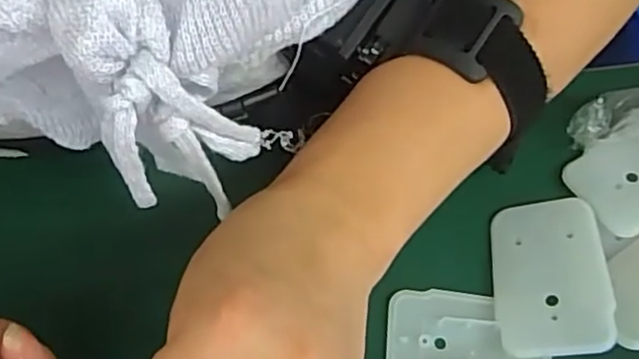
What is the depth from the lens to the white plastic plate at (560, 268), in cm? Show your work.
Opposite edges: (553, 199), (553, 356)
Physical span across the view ~ 6.7 cm
Span in the image = 356 - 199 = 157 px
Focal length ~ 650 px
Distance = focal length * physical span / span in the image = 650 * 6.7 / 157 = 27.7 cm
